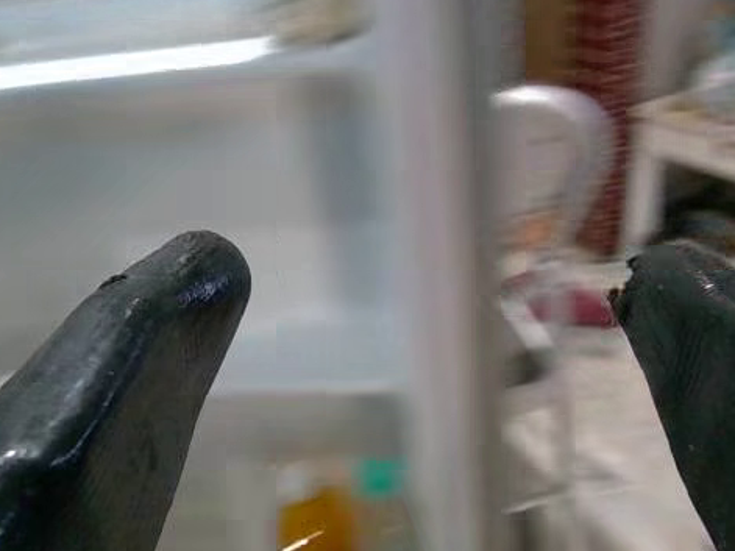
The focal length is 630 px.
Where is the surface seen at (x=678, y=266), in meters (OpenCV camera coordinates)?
(0.044, -0.001, 0.088)

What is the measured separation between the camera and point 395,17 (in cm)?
28.4

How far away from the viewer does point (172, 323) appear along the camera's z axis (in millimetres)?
75

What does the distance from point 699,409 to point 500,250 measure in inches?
12.51

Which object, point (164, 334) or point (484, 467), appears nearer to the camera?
point (164, 334)

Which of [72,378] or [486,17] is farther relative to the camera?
[486,17]

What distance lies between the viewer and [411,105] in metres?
0.307

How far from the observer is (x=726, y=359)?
74mm

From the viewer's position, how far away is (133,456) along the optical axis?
68 mm

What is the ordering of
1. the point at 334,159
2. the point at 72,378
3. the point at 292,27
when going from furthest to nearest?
the point at 334,159 → the point at 292,27 → the point at 72,378

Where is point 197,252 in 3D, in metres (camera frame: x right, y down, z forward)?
(-0.025, -0.003, 0.091)

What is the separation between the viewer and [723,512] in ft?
0.248

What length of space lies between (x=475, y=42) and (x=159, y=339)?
11.42 inches

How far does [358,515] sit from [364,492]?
0.026m

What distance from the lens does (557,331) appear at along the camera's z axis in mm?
786

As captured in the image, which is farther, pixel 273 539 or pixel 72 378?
pixel 273 539

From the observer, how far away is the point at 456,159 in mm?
340

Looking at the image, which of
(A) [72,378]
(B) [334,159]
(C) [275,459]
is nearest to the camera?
(A) [72,378]

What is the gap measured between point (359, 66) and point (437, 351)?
175mm

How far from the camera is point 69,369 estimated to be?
65 millimetres

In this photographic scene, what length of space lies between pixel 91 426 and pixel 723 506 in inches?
2.81

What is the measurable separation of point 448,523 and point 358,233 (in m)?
0.207

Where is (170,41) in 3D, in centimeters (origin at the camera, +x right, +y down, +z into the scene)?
(-8.8, -10.5, 27.7)
